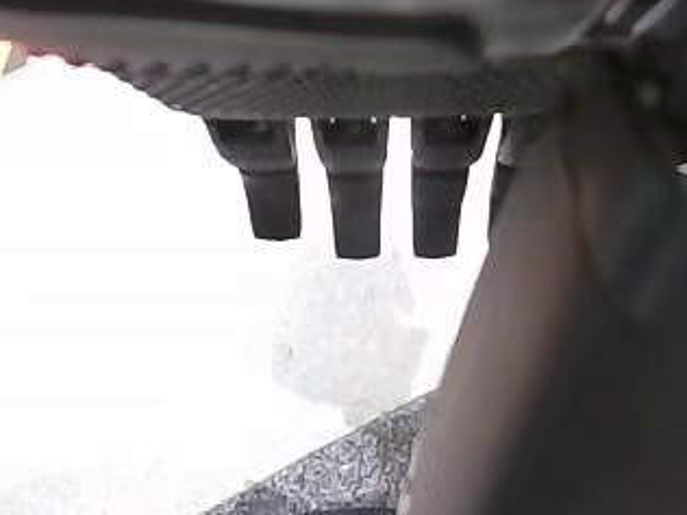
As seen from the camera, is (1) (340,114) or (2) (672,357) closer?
(2) (672,357)

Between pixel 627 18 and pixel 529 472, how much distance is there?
0.049 m

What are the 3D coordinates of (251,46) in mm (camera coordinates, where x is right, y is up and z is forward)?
(-9, 21, 68)

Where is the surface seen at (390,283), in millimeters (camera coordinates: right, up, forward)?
(43, -23, 581)

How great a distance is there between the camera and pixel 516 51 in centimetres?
6.4

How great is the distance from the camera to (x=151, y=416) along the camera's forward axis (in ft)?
1.797

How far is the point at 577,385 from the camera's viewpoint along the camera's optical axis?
0.067 meters

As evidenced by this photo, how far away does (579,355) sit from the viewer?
65 mm

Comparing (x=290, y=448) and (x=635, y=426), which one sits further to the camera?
(x=290, y=448)

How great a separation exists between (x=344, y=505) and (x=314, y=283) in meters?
0.186

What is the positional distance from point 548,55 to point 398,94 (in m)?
0.021

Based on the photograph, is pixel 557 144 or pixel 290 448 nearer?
pixel 557 144

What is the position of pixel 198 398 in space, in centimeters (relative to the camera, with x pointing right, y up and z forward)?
(-11.6, -11.6, 55.1)

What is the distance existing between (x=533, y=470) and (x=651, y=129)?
0.040 metres

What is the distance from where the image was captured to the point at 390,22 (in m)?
0.062

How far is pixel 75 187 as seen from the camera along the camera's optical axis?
0.611 meters

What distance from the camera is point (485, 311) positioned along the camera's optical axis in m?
0.082

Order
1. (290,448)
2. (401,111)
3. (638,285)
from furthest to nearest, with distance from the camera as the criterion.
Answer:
1. (290,448)
2. (401,111)
3. (638,285)

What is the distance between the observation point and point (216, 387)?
0.553 m

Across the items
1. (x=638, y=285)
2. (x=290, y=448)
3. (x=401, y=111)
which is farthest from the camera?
(x=290, y=448)

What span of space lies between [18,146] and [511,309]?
63.9 cm

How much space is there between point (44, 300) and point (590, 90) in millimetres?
583

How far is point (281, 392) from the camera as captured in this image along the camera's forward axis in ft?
1.811
